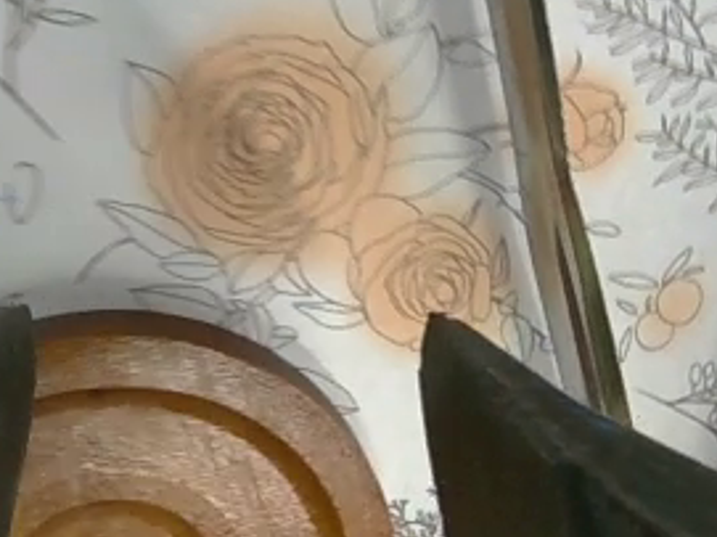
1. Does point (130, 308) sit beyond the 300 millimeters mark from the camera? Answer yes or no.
no
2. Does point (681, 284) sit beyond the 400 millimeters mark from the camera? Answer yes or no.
no
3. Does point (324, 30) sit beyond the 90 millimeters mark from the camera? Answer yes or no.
yes
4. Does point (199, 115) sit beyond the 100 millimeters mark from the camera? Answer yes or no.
yes
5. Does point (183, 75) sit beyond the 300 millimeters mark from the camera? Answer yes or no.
no
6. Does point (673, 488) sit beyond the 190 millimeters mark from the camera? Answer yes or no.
no
